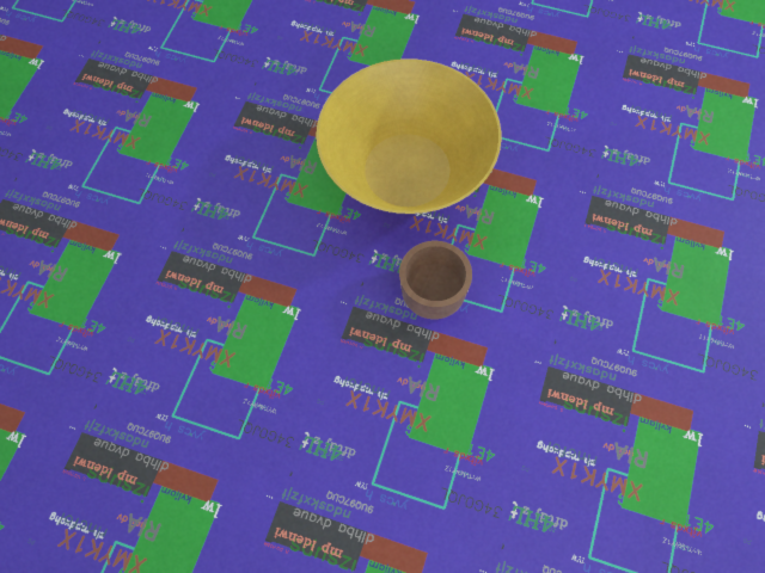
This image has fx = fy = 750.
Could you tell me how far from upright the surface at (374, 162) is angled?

90 deg

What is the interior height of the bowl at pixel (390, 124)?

53mm

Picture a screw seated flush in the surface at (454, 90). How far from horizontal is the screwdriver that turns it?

31 deg

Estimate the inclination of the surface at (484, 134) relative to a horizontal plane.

58 deg

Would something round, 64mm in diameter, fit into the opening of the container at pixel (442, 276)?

No

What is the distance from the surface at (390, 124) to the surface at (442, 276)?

143mm

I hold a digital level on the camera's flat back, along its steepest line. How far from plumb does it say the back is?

67 deg

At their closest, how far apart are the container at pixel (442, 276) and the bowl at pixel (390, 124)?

22mm

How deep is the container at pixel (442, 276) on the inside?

27mm

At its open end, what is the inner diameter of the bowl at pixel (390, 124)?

138mm

